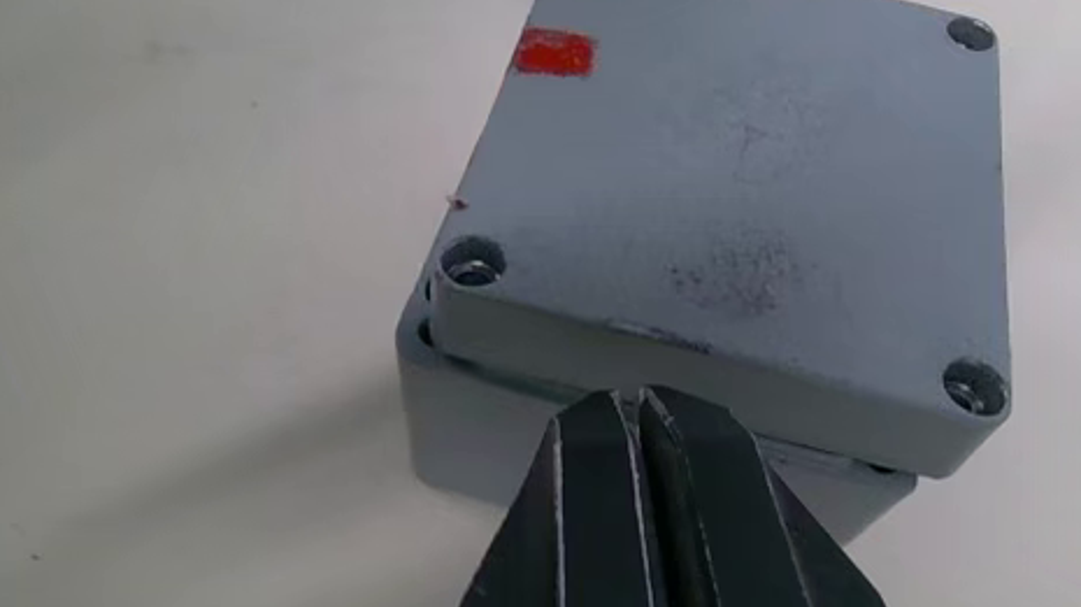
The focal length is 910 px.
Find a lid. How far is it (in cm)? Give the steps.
Position in the image: (749, 236)
Opposite edges: (485, 132), (1004, 260)
Apparent size = √((1004 - 485)² + (260 - 132)²) = 535 px
True size ≈ 6.7 cm
Distance = focal length · true size / apparent size = 910 · 6.7 / 535 = 11.4 cm
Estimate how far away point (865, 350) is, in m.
0.104
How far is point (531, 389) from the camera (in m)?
0.119
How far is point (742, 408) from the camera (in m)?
0.109
